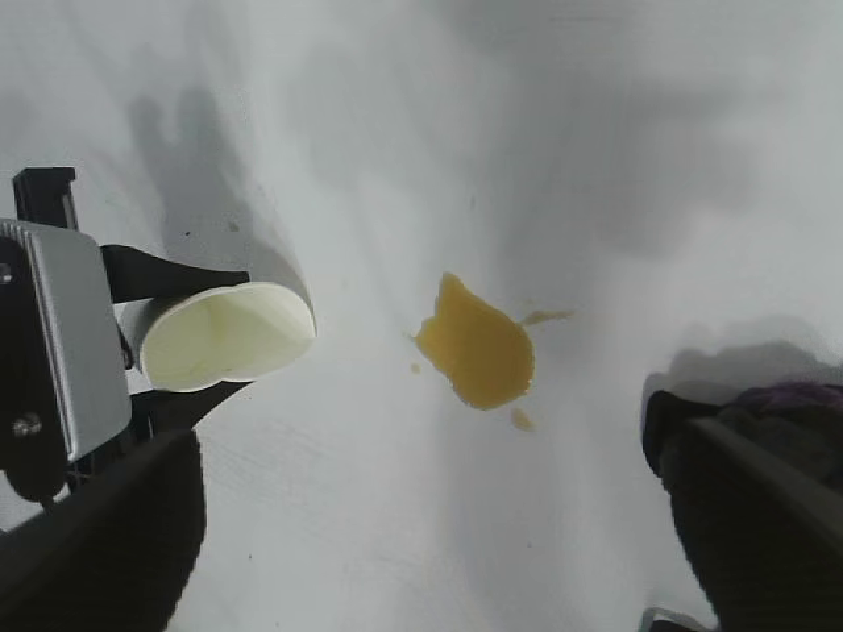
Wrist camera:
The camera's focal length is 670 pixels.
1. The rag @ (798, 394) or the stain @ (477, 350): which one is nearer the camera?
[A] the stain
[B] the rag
B
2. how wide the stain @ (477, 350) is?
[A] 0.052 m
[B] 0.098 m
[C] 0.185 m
A
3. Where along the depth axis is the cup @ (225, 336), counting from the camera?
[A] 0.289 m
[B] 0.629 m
A
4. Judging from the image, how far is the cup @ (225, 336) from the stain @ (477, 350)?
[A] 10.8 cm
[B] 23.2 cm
A
